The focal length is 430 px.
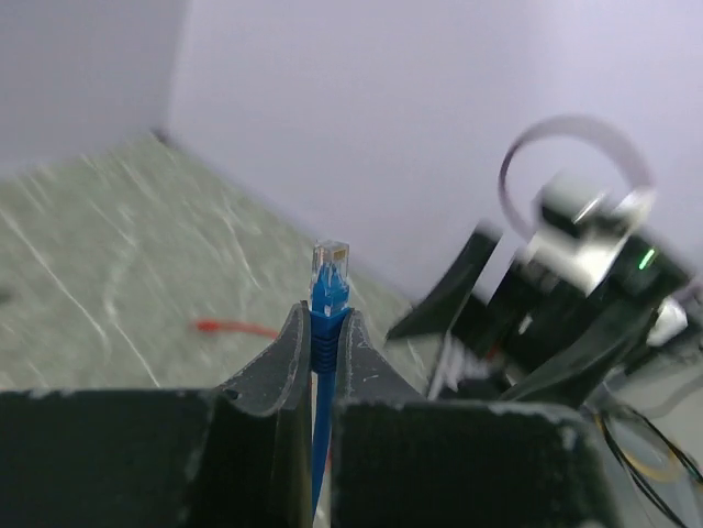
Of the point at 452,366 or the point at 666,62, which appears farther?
the point at 452,366

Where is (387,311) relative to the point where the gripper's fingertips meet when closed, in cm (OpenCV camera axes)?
(7.4, 6.5, 64.3)

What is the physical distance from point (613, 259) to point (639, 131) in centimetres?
41.5

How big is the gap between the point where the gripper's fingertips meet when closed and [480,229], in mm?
233

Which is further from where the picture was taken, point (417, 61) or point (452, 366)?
point (452, 366)

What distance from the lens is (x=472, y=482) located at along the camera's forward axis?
0.098 feet

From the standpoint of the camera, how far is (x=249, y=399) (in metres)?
0.073

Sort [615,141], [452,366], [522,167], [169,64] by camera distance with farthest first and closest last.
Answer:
[169,64]
[452,366]
[522,167]
[615,141]

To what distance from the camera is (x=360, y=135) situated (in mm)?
755

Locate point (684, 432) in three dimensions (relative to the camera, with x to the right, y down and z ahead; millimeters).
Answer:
(696, 345, 885)

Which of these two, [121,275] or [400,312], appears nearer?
[121,275]

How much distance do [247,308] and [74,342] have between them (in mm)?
230

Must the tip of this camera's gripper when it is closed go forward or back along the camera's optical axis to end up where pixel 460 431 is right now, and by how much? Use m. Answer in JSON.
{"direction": "back", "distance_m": 0.117}

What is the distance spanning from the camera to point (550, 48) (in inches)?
23.40

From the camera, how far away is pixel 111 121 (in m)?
0.756

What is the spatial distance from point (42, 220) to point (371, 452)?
726mm

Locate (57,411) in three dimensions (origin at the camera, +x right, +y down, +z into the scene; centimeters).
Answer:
(-2.3, 1.1, 3.3)

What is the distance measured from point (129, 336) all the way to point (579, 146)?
2.251 ft

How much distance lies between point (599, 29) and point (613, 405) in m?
0.686

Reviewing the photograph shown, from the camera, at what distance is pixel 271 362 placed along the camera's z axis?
0.095m

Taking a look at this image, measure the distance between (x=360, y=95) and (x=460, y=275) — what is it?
0.487 m

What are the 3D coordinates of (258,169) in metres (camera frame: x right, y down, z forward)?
(-0.184, -0.195, 0.867)

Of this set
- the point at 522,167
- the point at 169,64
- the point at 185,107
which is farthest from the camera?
the point at 185,107

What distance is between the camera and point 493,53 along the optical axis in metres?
0.622

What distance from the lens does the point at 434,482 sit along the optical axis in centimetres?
3.0

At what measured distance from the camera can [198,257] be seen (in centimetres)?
68.3

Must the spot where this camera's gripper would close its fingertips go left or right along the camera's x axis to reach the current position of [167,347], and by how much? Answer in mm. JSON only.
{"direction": "left", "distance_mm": 229}
